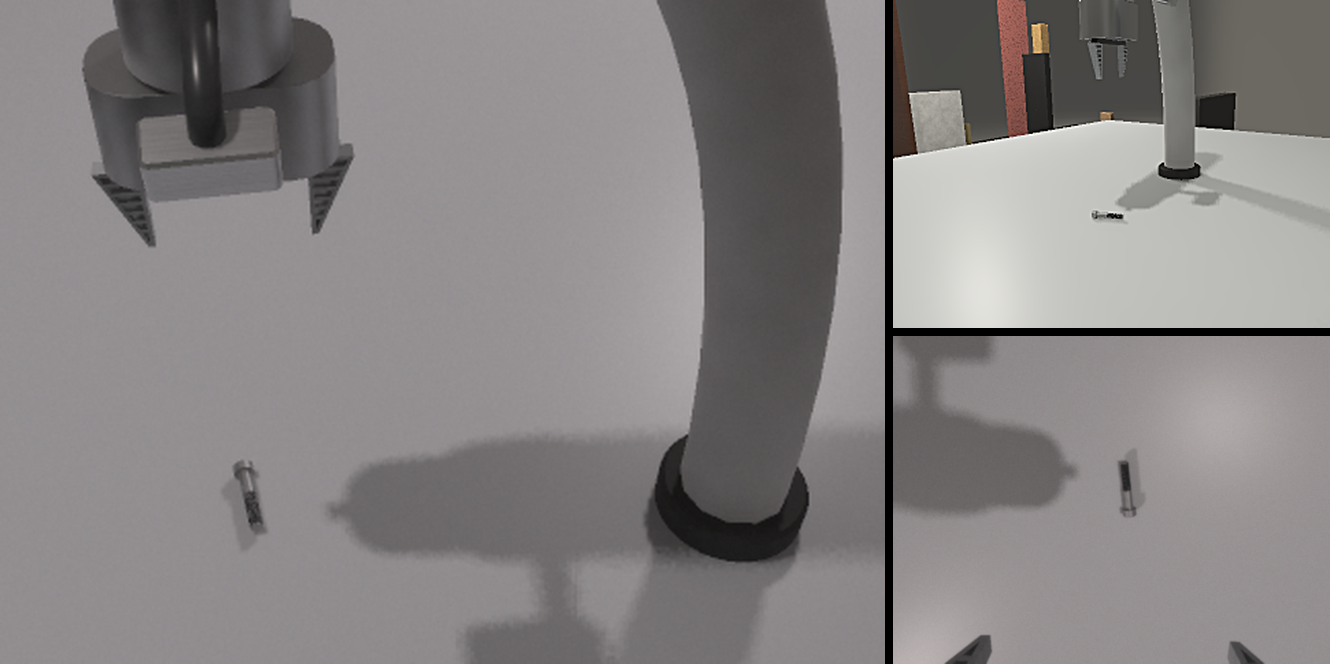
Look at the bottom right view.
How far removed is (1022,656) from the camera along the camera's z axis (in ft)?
1.209

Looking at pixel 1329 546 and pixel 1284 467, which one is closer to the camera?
pixel 1284 467

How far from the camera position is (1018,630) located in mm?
359

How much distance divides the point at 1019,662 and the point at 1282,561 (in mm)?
286

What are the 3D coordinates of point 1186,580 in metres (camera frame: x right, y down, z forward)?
(0.072, 0.078, 0.337)

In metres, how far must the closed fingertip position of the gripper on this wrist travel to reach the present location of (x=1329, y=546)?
0.295

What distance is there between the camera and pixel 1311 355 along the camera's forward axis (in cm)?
27.6

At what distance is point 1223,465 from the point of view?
303 mm

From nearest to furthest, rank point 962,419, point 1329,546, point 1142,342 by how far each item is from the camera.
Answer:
point 1142,342 → point 962,419 → point 1329,546

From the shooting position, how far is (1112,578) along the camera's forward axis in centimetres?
33.9

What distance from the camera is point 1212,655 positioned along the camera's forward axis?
1.188 ft

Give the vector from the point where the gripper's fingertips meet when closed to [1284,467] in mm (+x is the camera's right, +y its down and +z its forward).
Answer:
(151, -74, 194)

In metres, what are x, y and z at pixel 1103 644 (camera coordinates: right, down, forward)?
(-0.008, 0.150, 0.362)

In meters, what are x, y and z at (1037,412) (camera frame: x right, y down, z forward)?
(-0.062, -0.074, 0.294)

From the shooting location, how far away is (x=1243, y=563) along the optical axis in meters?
0.330

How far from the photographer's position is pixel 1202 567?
0.332 m

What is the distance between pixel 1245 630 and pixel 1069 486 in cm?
22.8

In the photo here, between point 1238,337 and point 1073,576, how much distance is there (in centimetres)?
25.1

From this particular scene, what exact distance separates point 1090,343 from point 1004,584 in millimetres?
235

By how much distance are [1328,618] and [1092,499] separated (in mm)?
262

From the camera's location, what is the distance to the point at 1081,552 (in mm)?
331

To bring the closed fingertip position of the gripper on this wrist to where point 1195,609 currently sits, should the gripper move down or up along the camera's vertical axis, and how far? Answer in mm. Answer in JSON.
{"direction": "down", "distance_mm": 64}

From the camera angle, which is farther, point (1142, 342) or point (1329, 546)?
point (1329, 546)

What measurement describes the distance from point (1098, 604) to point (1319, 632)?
0.223 m

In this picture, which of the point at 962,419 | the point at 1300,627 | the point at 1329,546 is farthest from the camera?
the point at 1300,627

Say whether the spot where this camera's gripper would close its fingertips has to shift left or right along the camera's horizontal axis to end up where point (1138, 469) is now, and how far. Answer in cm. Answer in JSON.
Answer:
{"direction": "right", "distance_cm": 2.5}
